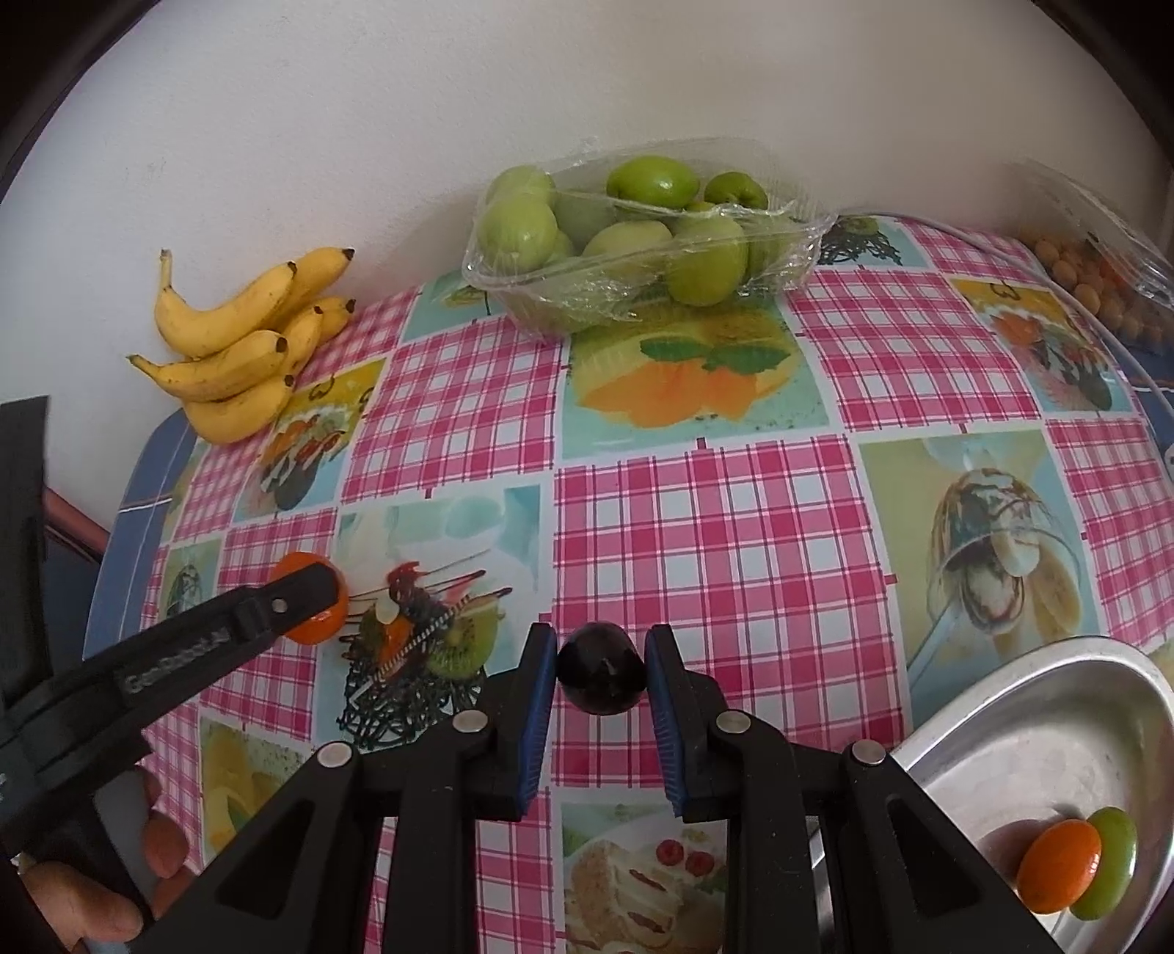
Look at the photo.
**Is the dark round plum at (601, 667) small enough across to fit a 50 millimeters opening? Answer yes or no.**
Yes.

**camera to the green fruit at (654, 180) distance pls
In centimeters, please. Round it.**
18

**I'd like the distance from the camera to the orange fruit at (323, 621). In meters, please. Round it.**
0.16

